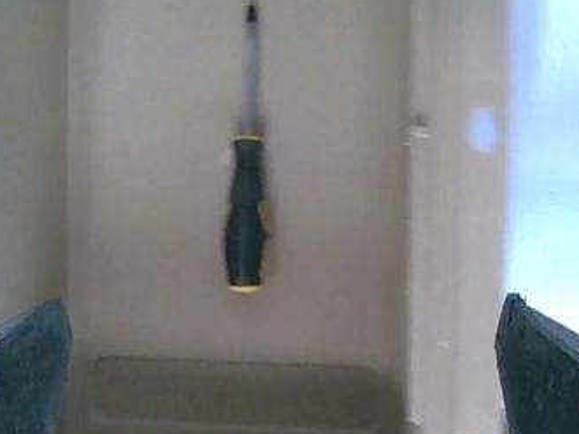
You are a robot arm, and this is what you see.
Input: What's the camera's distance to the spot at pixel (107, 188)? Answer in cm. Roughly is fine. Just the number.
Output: 44
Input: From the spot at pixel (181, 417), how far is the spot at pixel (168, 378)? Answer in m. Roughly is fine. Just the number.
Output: 0.02
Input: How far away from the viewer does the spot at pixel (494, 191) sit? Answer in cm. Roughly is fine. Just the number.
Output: 25
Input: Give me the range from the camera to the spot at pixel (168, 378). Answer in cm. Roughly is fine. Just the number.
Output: 44
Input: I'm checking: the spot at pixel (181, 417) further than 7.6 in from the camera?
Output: yes
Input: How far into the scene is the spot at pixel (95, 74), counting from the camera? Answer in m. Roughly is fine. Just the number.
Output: 0.44
